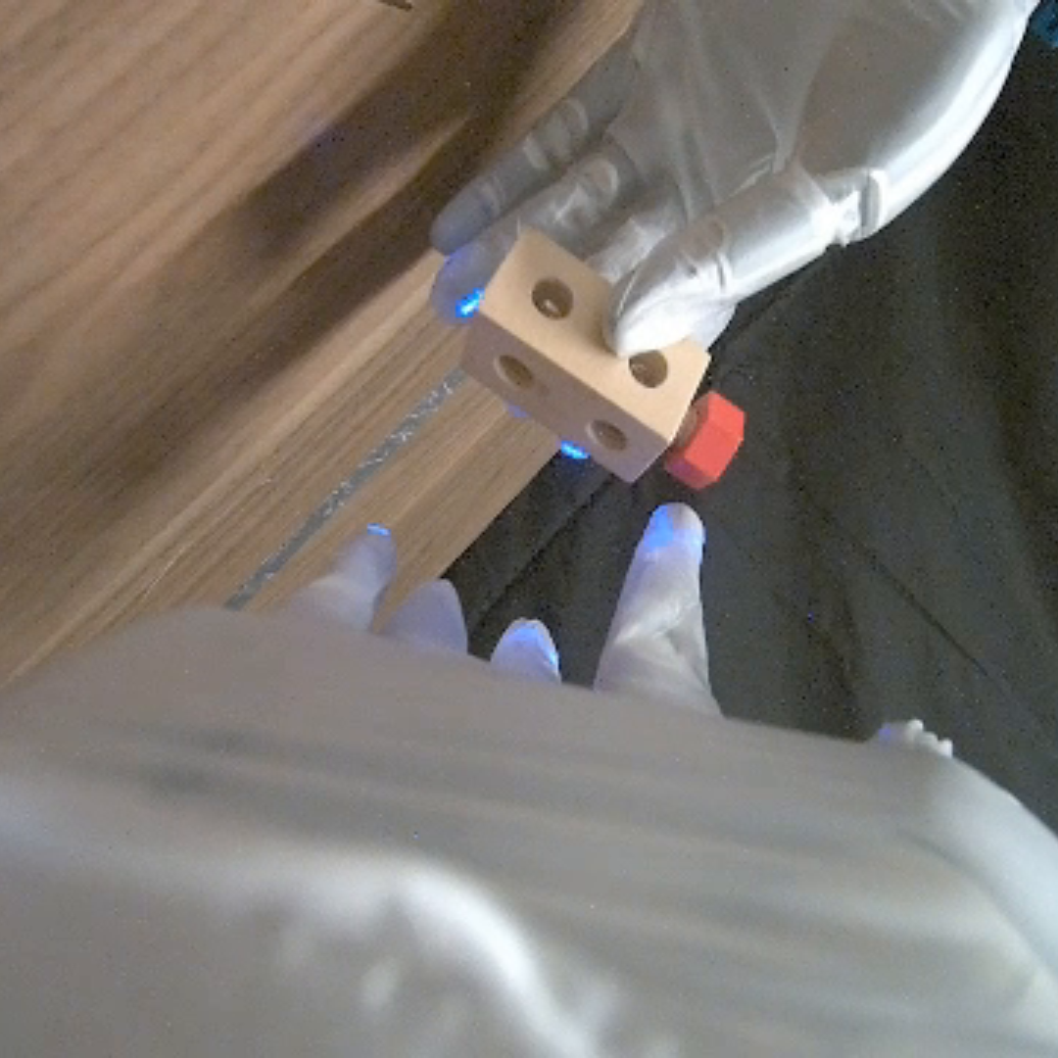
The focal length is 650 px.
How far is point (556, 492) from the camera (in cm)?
63.1
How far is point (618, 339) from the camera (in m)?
0.185
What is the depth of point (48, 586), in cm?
23.7
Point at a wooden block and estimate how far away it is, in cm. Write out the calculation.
Location: (609, 401)
Edge pixels: (486, 291), (680, 424)
Size in pixels = sqrt((680 - 486)**2 + (424 - 291)**2) = 235 px
True size ~ 6.5 cm
Depth = focal length * true size / size in pixels = 650 * 6.5 / 235 = 18.0 cm
